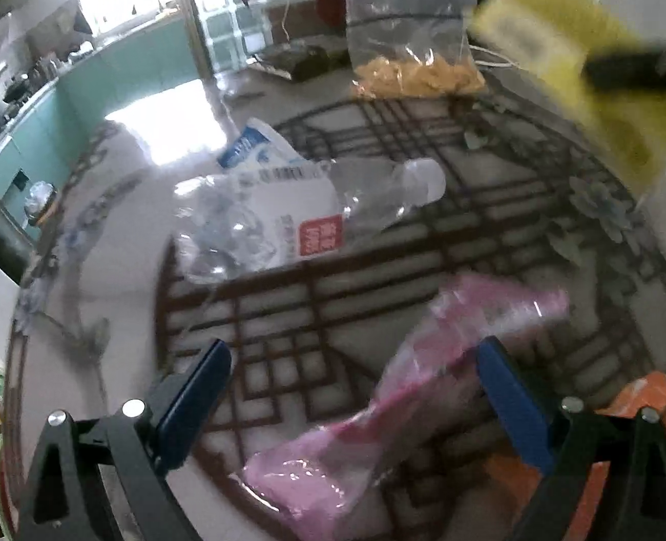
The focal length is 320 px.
So how far away from us is point (153, 36) in this picture, in metres? Roughly is fine. Digits only.
=> 1.50
Of point (381, 83) and point (411, 155), which is a longer way from the camera?
=> point (381, 83)
How far is point (425, 46) from me, looking through this camera, in metres? Roughly is fine. Digits only.
=> 0.27
Who's closer to the camera, point (400, 205) or point (350, 39)?
=> point (400, 205)
What is the Euclidean distance between point (415, 516) and point (381, 83), in metres? Roughly is fine. Digits only.
=> 0.37
Quick one: depth of point (415, 516), in metres? Roughly is fine. Digits only.
=> 0.12
